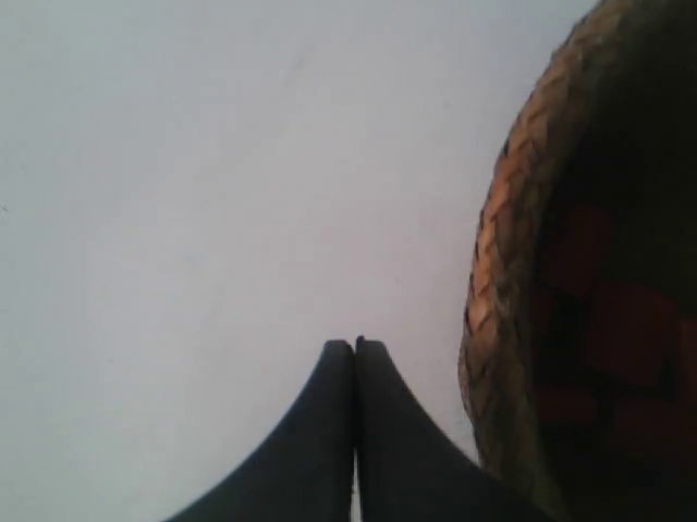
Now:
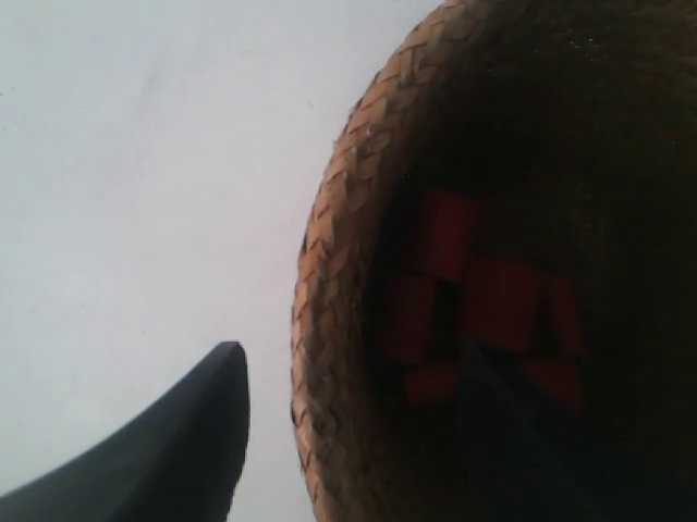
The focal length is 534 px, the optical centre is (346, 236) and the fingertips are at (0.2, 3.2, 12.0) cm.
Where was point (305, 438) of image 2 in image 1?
[483, 345]
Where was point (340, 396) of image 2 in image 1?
[522, 315]
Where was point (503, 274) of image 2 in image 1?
[639, 301]
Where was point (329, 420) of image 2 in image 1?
[512, 332]
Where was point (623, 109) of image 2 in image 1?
out of view
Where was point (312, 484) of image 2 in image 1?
[482, 397]
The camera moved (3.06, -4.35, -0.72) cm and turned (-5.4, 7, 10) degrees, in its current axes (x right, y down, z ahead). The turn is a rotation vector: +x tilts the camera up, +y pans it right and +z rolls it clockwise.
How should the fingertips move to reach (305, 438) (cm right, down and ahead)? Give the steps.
Same point in image 1: (483, 345)
Lens distortion: small
With the camera's turn undone = (483, 345) rotated by (5.4, -7, -10) degrees = (426, 273)
Parallax in y = 273 - 438 = -165 px
Pixels from centre = 273 - 236 = 37 px
Depth = (focal length · move down - pixels from centre · move ahead) / parallax = (534 · (-4.35) - 37 · (-0.72)) / (-165) = (-2322.9 - (-26.64)) / (-165) = -2296.26 / (-165) = 13.9 cm
Right of the camera = (x - centre x) · depth / focal length = (305 - 346) · 13.9 / 534 = -1.1 cm
Down from the camera = (y - centre y) · depth / focal length = (438 - 236) · 13.9 / 534 = 5.3 cm
Offset = (right, down, depth) - fingertips = (-1.1, 5.3, 13.9) - (0.2, 3.2, 12.0) = (-1.3, 2.1, 1.9) cm
Between the fingers? no
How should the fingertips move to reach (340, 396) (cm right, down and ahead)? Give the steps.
Same point in image 1: (522, 315)
Lens distortion: small
With the camera's turn undone = (522, 315) rotated by (5.4, -7, -10) degrees = (458, 238)
Parallax in y = 238 - 396 = -158 px
Pixels from centre = 238 - 236 = 2 px
Depth = (focal length · move down - pixels from centre · move ahead) / parallax = (534 · (-4.35) - 2 · (-0.72)) / (-158) = (-2322.9 - (-1.44)) / (-158) = -2321.46 / (-158) = 14.7 cm
Right of the camera = (x - centre x) · depth / focal length = (340 - 346) · 14.7 / 534 = -0.2 cm
Down from the camera = (y - centre y) · depth / focal length = (396 - 236) · 14.7 / 534 = 4.4 cm
Offset = (right, down, depth) - fingertips = (-0.2, 4.4, 14.7) - (0.2, 3.2, 12.0) = (-0.4, 1.2, 2.7) cm
Between the fingers? no
